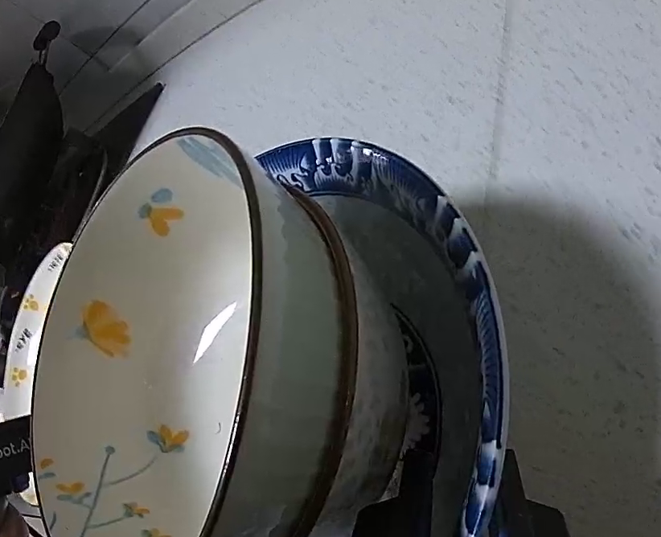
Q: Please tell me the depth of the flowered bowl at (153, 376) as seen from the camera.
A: 16.1 cm.
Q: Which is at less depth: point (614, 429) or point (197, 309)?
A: Closer: point (614, 429)
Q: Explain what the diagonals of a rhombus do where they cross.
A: They bisect each other at right angles.
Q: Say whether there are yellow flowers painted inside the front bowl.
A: Yes, there are.
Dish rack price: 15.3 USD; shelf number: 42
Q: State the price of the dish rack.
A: 15.3 USD
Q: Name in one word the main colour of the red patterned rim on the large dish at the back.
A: Blue
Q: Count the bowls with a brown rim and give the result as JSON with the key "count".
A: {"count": 2}
